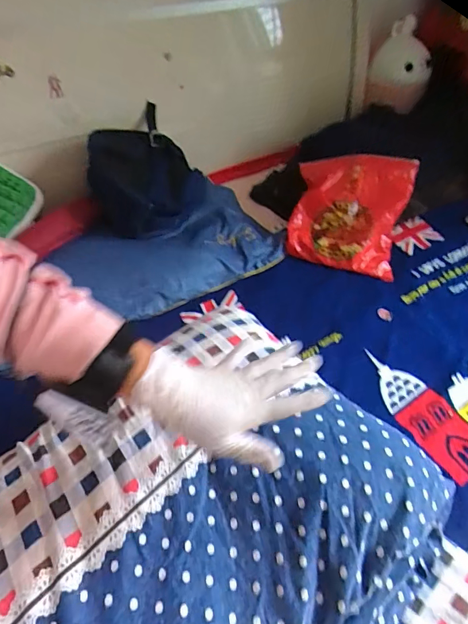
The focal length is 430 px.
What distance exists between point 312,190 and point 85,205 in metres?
0.554

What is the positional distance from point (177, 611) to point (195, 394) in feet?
0.675

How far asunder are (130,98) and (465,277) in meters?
1.085

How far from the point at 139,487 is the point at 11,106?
1.012m

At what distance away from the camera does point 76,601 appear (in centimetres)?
39.3

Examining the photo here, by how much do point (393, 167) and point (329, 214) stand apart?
0.638 ft

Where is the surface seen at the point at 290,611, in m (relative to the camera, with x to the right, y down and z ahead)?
(0.053, 0.281, 0.401)

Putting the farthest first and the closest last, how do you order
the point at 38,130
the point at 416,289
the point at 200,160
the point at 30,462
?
the point at 200,160 → the point at 38,130 → the point at 416,289 → the point at 30,462

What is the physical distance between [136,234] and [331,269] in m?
0.462

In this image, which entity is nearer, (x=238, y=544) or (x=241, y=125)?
(x=238, y=544)

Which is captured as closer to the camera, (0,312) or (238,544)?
(0,312)

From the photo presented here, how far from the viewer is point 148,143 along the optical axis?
1.037 meters

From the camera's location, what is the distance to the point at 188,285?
938 mm

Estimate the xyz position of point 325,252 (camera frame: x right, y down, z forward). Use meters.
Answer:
(0.219, -0.144, 1.020)

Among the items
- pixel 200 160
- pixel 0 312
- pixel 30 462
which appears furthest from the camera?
pixel 200 160

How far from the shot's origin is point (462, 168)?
1191 mm

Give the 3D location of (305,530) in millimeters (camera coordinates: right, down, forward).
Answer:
(73, 225, 437)

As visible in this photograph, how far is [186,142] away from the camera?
161.1 centimetres

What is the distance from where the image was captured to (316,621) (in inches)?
16.10

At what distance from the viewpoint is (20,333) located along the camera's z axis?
0.345 m

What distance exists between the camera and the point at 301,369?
1.467 ft

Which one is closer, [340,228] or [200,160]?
[340,228]

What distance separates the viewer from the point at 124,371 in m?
0.358
